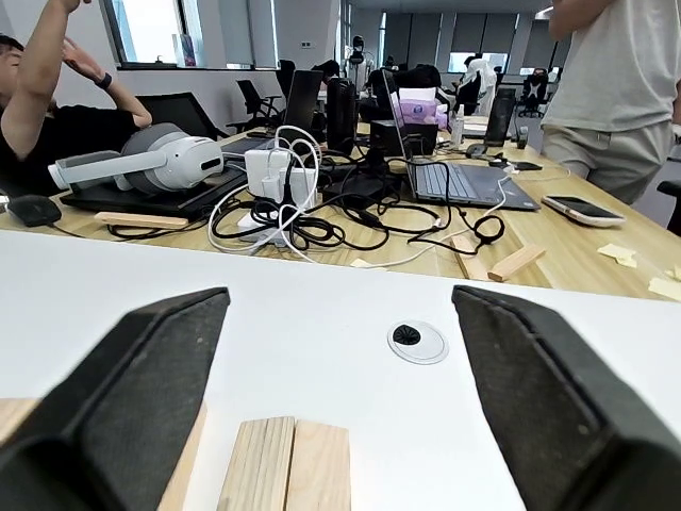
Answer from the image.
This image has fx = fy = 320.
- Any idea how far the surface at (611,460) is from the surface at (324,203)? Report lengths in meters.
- 0.508 m
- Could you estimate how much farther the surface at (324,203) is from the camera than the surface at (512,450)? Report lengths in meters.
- 0.461 m
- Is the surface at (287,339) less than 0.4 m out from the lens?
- Yep
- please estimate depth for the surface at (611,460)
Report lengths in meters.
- 0.047 m
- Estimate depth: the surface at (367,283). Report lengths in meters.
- 0.345 m
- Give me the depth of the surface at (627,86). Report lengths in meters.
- 0.897 m
